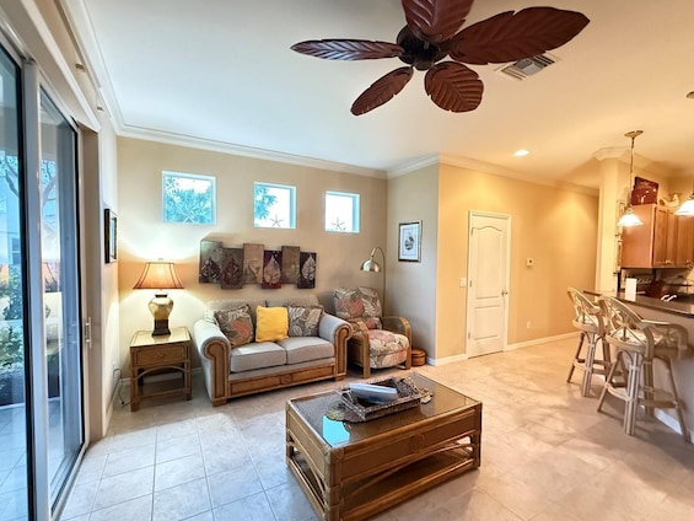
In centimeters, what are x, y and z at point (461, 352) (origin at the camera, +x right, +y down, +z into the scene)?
(157, 127, 450)

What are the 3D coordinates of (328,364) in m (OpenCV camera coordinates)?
(-0.21, 1.15, 3.56)

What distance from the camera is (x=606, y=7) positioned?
5.69 ft

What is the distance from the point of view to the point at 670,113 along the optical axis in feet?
9.82

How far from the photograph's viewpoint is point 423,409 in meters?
2.05

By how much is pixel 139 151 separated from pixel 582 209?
22.2 feet

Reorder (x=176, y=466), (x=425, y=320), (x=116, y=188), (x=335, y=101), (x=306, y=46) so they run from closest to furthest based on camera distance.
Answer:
(x=306, y=46) → (x=176, y=466) → (x=335, y=101) → (x=116, y=188) → (x=425, y=320)

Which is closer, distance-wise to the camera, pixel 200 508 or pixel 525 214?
pixel 200 508

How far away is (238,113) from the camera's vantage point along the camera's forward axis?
118 inches

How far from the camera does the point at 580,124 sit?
127 inches

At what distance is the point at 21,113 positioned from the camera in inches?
59.4

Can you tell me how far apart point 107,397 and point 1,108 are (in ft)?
7.34

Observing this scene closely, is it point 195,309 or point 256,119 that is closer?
point 256,119

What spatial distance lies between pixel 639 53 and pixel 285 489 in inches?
137

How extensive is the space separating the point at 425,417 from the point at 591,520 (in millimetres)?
968

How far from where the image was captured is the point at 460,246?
4412mm

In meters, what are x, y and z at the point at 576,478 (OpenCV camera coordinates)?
(1.46, 1.40, 2.07)

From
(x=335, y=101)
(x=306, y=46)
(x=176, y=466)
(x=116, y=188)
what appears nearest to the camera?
(x=306, y=46)

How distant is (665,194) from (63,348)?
25.5 feet

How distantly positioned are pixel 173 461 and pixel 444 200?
152 inches

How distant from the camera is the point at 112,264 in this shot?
295 cm

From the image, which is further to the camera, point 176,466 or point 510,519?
point 176,466

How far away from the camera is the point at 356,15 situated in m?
1.80
